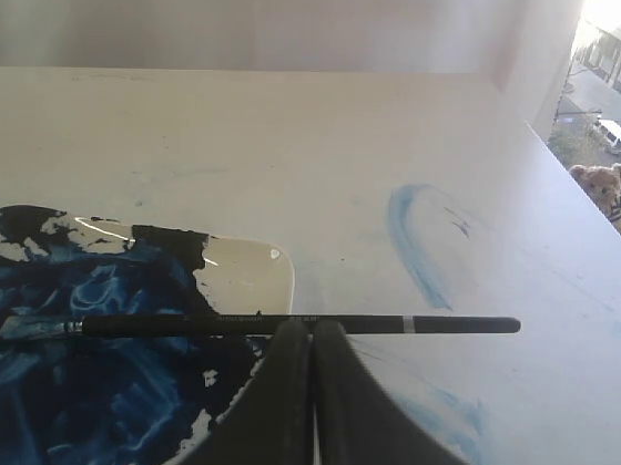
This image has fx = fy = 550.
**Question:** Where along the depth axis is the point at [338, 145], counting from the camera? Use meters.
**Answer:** 0.547

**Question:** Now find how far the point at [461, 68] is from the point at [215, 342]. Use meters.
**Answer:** 0.607

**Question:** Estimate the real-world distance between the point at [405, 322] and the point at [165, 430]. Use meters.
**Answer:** 0.156

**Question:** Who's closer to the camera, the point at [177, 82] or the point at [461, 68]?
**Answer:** point at [177, 82]

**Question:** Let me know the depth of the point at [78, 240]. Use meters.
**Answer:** 0.391

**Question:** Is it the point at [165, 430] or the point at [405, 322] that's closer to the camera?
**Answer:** point at [165, 430]

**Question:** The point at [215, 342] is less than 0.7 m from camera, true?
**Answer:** Yep.

